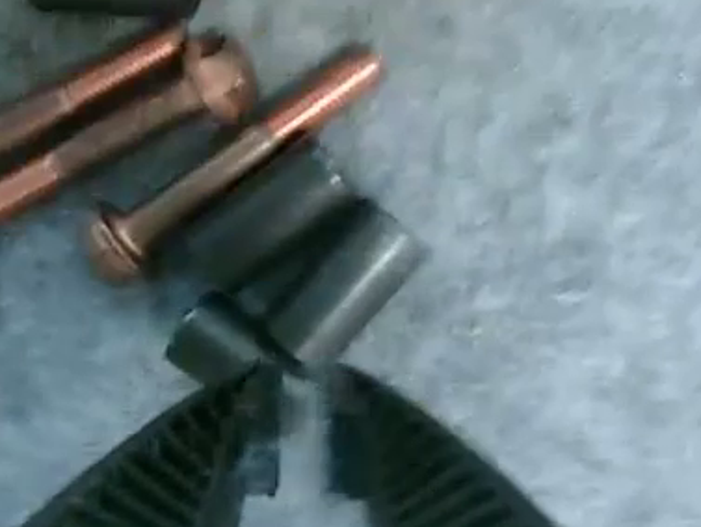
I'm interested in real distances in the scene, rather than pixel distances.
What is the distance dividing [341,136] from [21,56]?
77mm

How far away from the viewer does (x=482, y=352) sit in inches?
7.08

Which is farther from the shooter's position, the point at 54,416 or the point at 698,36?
the point at 54,416

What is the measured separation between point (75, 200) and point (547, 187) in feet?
0.346

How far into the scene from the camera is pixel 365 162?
0.181 metres

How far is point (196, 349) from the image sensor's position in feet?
0.564

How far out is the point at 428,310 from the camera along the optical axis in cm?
18.1

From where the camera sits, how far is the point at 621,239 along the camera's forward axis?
0.174 metres

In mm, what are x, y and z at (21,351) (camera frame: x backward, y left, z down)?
(-195, 76, 20)

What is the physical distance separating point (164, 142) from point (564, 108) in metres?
0.088

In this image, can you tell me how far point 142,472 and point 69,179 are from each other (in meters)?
0.100

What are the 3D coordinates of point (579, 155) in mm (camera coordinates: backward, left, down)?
(-175, -48, -23)

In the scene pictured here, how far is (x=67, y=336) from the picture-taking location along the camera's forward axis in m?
0.193

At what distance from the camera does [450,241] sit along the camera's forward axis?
17.9 centimetres

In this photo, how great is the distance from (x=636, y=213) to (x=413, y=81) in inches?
2.13

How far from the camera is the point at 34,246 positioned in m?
0.193

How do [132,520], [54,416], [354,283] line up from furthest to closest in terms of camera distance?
1. [54,416]
2. [354,283]
3. [132,520]

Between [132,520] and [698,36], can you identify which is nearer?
[132,520]

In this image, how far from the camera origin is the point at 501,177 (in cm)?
17.7

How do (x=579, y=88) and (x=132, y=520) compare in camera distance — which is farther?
(x=579, y=88)

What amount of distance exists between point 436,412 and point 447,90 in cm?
6.9

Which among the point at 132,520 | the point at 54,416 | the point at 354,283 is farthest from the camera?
the point at 54,416

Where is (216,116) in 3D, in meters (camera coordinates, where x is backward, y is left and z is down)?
(-0.179, 0.029, -0.032)
